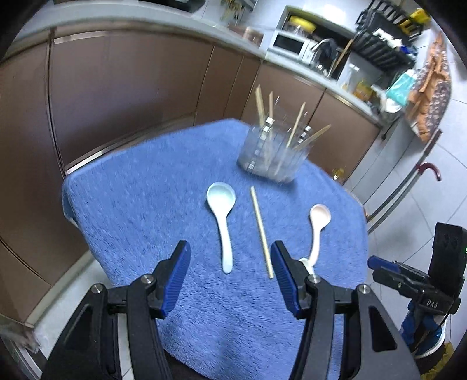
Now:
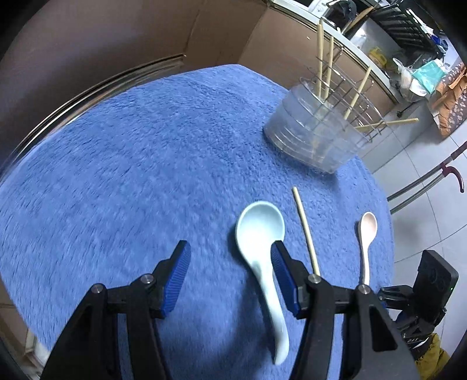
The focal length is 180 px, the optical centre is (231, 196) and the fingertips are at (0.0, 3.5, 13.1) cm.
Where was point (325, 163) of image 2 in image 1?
[279, 175]
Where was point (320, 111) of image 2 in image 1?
[263, 134]
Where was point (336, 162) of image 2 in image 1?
[289, 173]
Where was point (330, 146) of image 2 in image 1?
[280, 162]
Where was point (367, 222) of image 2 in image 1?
[318, 211]
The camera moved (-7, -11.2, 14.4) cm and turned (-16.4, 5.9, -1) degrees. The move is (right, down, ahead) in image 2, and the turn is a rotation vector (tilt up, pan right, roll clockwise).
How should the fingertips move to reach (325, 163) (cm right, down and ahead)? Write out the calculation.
Match in image 1: (279, 175)
Lens distortion: too large to triangulate
Estimated depth ≈ 23.3 cm
Right of the camera ≈ 13.7 cm
Down from the camera ≈ -4.9 cm
Offset = (right, down, depth) - fingertips = (13.7, -4.9, 23.3) - (0.0, 3.5, 13.1) = (13.7, -8.4, 10.2) cm
Between the fingers? no
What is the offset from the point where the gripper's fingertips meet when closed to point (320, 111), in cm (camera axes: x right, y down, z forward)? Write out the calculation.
Match in image 1: (263, 134)
Lens distortion: too large to triangulate
Estimated depth ≈ 17.0 cm
Right of the camera ≈ 10.2 cm
Down from the camera ≈ -9.7 cm
Offset = (right, down, depth) - fingertips = (10.2, -9.7, 17.0) - (0.0, 3.5, 13.1) = (10.2, -13.2, 3.9) cm
Between the fingers? no
